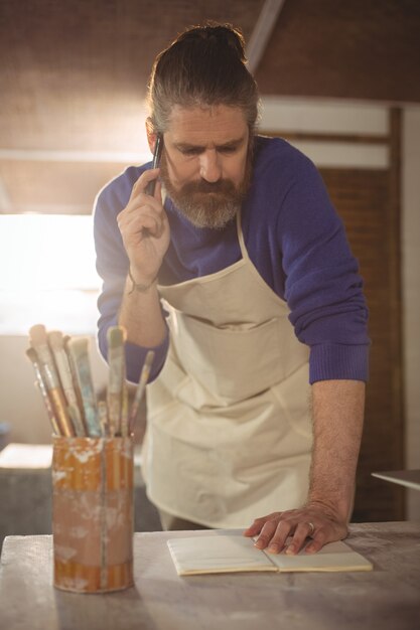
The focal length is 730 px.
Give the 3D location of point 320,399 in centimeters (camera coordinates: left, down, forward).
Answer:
(-19, 14, 125)

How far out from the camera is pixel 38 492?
87.0 inches

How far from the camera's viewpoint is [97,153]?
253cm

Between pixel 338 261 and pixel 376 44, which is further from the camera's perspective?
pixel 376 44

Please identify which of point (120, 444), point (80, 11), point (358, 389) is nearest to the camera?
point (120, 444)

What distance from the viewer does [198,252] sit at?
1561 mm

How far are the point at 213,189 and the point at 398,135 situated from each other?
2.31m

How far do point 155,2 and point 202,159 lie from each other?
1.33 ft

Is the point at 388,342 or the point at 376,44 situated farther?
the point at 388,342

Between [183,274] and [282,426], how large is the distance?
0.41 meters

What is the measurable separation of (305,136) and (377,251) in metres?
0.62

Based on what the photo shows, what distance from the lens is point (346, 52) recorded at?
6.50ft

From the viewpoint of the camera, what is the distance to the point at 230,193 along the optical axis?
1.39 metres

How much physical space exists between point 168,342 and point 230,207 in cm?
37

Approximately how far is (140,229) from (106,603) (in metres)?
0.83

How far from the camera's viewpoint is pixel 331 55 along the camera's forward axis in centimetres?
203

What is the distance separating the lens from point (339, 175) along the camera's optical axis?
3.37 meters

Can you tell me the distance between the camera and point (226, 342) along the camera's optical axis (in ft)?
5.39

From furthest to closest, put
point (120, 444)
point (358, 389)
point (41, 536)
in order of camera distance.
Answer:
1. point (358, 389)
2. point (41, 536)
3. point (120, 444)

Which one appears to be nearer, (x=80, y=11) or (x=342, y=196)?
(x=80, y=11)

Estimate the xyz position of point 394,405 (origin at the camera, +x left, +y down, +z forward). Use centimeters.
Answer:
(-85, 41, 337)

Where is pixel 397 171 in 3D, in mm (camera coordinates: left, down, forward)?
(-876, -671, 3426)

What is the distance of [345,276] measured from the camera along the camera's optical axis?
1.31 m
